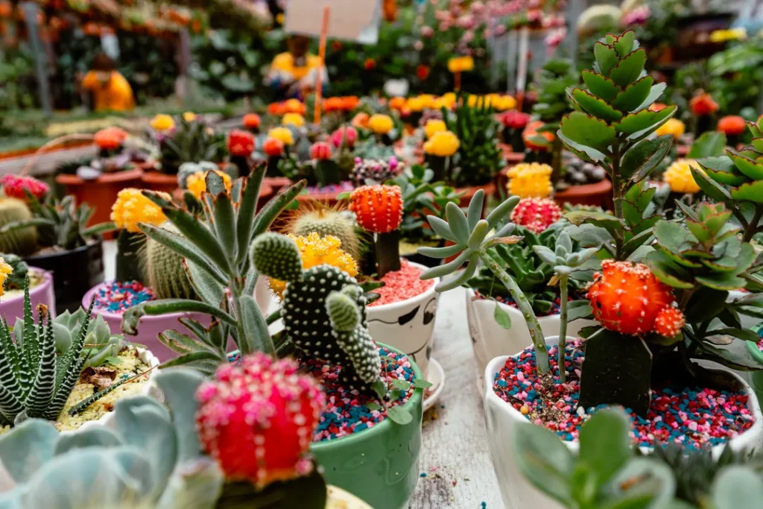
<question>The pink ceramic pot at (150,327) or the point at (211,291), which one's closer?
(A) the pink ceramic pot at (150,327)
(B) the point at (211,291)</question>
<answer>(B)</answer>
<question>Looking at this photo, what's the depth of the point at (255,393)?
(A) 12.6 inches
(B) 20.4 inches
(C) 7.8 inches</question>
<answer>(C)</answer>
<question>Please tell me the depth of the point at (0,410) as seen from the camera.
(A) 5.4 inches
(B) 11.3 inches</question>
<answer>(B)</answer>
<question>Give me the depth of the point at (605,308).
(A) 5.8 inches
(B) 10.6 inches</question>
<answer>(B)</answer>
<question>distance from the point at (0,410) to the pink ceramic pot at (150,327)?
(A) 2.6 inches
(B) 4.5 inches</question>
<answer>(B)</answer>
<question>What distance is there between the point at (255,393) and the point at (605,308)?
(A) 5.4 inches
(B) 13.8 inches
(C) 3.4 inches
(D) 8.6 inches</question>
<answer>(A)</answer>
